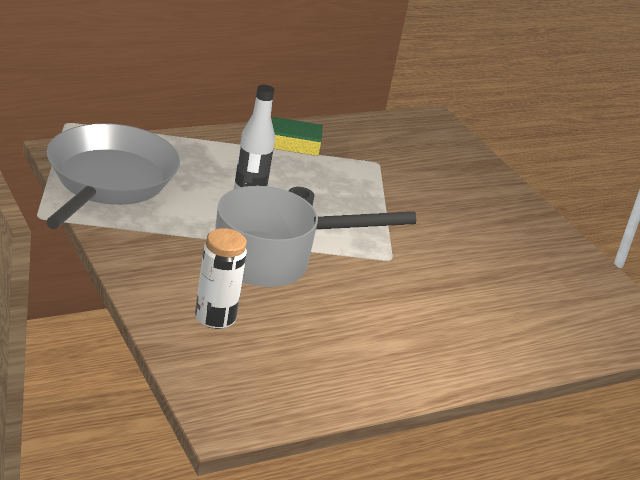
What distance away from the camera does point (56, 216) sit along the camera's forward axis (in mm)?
2036

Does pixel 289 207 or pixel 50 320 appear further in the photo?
pixel 50 320

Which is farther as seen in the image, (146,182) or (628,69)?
(628,69)

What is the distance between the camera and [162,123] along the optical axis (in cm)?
277.4

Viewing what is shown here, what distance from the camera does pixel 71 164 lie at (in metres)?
2.31

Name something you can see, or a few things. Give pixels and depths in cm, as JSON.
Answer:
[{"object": "pot", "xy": [284, 222], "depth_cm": 220.9}, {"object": "pan", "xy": [109, 166], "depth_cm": 233.1}]

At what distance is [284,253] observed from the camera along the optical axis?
6.778 ft

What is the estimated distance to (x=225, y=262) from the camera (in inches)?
75.02

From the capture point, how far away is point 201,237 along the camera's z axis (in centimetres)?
219.0

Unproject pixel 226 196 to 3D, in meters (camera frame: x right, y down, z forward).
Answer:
(-0.159, -0.074, 2.141)

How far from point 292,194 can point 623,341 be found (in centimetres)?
61.8

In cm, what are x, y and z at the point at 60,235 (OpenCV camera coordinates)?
(-58.1, -1.0, 281.9)

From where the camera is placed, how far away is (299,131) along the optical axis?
2495 millimetres

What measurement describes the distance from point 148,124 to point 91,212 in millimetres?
597

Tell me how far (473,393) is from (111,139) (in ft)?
2.88

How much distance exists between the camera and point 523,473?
108.14 inches

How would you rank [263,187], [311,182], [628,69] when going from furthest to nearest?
[628,69] → [311,182] → [263,187]

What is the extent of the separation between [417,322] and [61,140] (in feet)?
2.46
